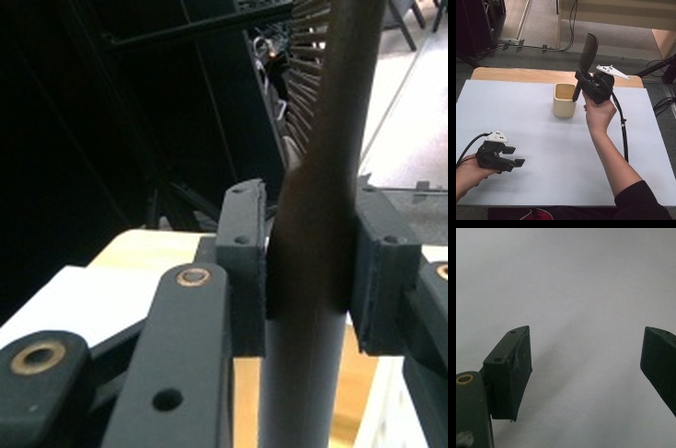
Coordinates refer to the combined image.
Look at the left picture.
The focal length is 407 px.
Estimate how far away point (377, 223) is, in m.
0.085
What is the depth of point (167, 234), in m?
0.566
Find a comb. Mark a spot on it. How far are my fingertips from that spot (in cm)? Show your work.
Where the fingertips would meet: pixel (303, 247), depth ~ 11.2 cm
Comb: pixel (335, 141), depth ~ 8.1 cm
Forward = object depth - fingertip depth = 8.1 - 11.2 = -3.1 cm
Right of the fingertips ~ 0.4 cm
Down from the fingertips ~ -2.3 cm
Straight-line distance = sqrt(forward**2 + right**2 + down**2) = sqrt((-3.1)**2 + 0.4**2 + (-2.3)**2) = 3.9 cm
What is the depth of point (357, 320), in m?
0.088
